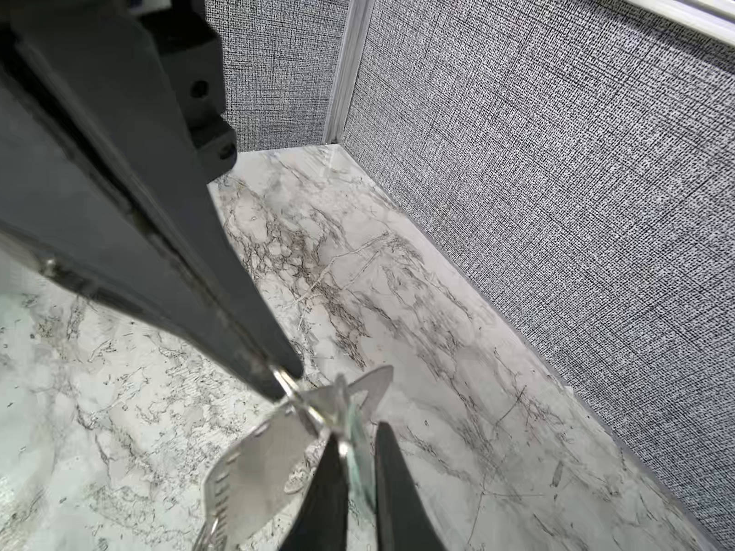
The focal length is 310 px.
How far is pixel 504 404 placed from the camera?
0.505m

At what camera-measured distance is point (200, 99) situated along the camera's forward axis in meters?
0.099

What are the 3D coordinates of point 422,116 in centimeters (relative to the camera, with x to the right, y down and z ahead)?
(12.4, -33.5, 68.4)

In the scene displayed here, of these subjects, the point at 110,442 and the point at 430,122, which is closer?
the point at 110,442

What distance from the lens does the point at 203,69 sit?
0.303ft

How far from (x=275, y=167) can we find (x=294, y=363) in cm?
71.3

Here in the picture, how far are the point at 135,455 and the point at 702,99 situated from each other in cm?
76.3

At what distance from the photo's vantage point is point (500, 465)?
1.454 ft

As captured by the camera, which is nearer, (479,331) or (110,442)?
(110,442)

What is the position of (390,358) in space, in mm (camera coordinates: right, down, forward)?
(35, 123, 492)

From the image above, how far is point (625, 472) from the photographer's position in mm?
499

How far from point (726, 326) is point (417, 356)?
419mm

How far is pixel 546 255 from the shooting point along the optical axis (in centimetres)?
57.6

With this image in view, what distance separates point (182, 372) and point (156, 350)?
0.044 m

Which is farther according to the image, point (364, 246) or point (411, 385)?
point (364, 246)

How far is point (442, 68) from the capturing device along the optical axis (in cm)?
61.6

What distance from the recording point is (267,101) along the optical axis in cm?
73.5

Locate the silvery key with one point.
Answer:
(260, 458)
